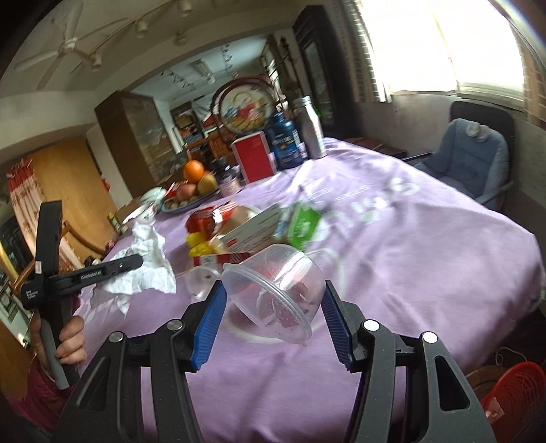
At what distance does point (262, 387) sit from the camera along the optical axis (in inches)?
5.78

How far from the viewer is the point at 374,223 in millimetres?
293

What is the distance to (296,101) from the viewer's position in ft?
1.90

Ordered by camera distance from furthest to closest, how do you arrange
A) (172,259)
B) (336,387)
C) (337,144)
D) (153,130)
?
1. (153,130)
2. (337,144)
3. (172,259)
4. (336,387)

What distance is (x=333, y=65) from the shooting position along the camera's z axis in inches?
50.72

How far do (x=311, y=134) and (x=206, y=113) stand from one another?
16.131 ft

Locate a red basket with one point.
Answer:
(512, 399)

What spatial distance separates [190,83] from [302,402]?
492.8 centimetres

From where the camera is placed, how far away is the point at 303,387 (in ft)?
0.45

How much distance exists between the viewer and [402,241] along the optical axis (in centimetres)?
23.9

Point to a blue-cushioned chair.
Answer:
(474,160)

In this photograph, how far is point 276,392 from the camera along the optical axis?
13.9cm

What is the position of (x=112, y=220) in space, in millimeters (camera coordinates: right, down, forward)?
(-1942, -139, 1970)

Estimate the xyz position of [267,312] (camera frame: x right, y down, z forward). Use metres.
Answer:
(-0.004, 0.046, 0.115)

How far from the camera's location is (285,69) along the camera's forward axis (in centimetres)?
231.7

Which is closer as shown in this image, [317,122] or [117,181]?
[317,122]

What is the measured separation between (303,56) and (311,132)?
6.060 feet

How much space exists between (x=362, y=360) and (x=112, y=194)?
9.900 feet

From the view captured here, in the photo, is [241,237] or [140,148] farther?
[140,148]

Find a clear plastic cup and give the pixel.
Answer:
(276,286)
